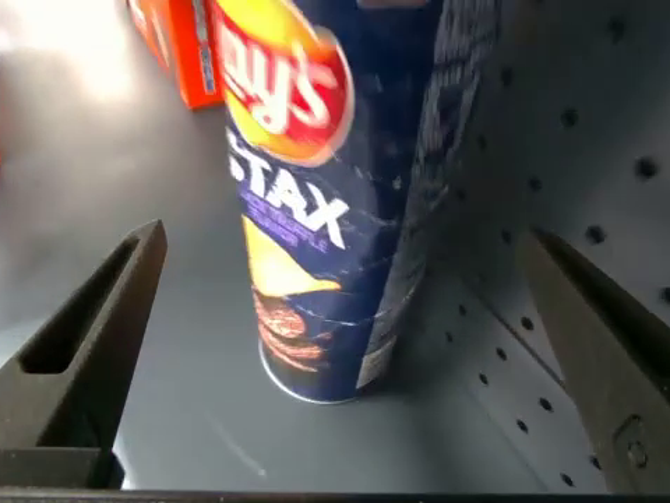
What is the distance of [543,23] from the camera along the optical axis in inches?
5.70

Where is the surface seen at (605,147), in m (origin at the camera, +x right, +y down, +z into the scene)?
(0.085, -0.033, 0.148)

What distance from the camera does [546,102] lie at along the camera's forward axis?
0.157m

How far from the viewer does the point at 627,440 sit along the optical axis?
0.081 m

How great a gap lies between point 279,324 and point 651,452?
0.134 m

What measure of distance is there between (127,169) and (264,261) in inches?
9.15

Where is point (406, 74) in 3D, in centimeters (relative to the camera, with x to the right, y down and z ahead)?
(1.6, -3.9, 10.1)

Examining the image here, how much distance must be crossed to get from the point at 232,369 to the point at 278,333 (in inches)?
2.64

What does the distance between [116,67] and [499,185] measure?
402mm

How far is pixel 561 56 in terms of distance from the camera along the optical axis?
0.477 feet

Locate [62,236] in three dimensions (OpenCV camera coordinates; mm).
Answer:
(-182, -10, 297)

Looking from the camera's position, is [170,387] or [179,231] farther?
[179,231]

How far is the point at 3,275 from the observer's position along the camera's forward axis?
0.901ft

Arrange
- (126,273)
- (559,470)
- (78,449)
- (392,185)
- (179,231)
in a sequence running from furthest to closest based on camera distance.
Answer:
(179,231) → (559,470) → (392,185) → (126,273) → (78,449)

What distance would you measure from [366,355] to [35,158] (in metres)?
0.312

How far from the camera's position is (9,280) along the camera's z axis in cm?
27.3

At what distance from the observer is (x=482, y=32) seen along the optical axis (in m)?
0.110

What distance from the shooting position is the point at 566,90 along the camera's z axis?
14.9 centimetres

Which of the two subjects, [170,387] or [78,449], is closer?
[78,449]

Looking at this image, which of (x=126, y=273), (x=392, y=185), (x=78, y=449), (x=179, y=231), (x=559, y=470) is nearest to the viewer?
(x=78, y=449)

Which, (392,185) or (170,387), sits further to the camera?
(170,387)

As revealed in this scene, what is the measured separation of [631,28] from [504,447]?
0.636 ft

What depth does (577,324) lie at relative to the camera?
9.6cm
